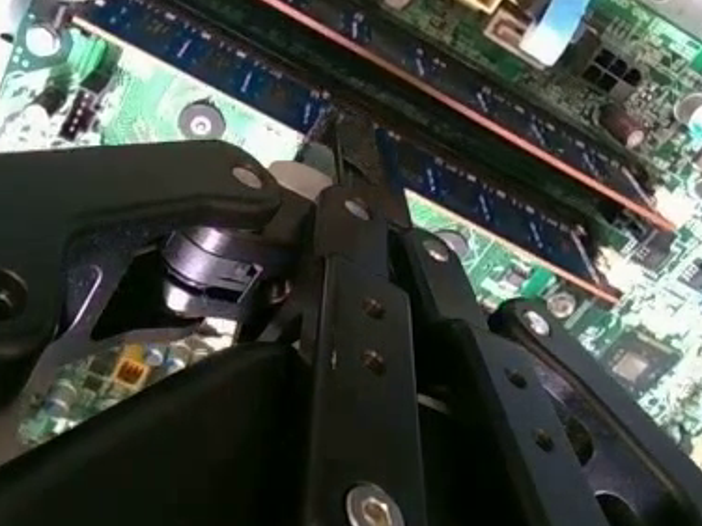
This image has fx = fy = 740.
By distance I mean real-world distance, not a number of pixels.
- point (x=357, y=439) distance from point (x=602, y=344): 17 cm
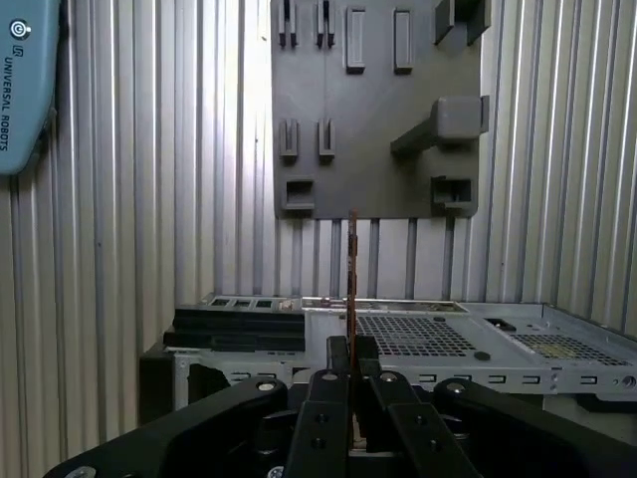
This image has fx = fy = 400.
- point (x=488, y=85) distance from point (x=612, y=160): 15 cm
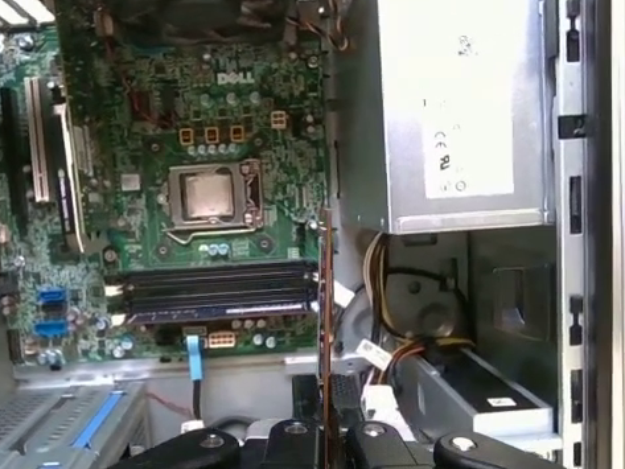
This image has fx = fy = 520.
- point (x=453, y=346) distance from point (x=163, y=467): 31 cm
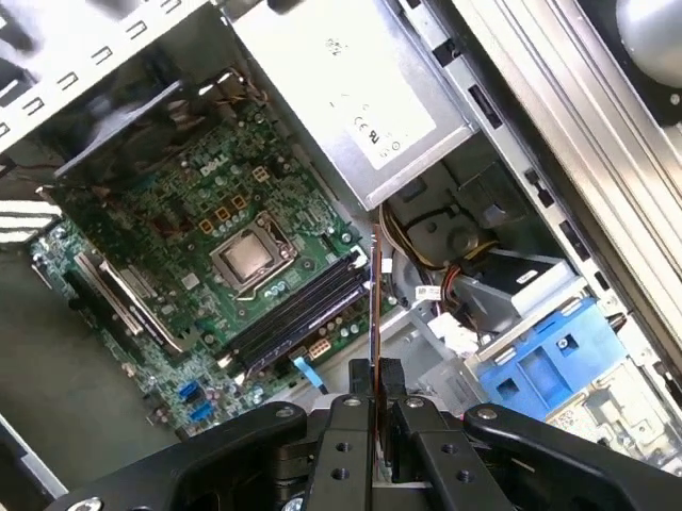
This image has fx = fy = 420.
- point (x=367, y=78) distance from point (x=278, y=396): 30 cm
